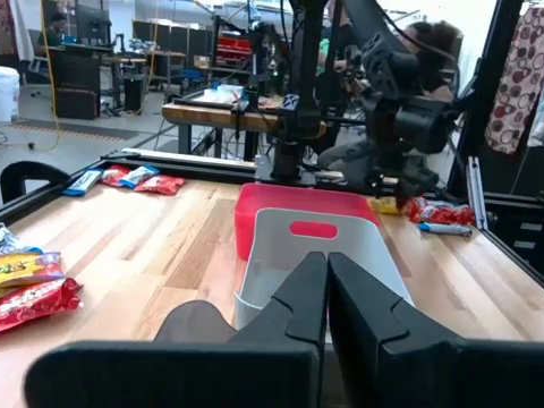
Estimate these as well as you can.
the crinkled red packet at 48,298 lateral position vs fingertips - Left by 23.9 centimetres
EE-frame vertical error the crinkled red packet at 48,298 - Down by 13.9 centimetres
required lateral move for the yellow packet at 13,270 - Left
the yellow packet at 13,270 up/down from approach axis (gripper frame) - Down by 13.1 centimetres
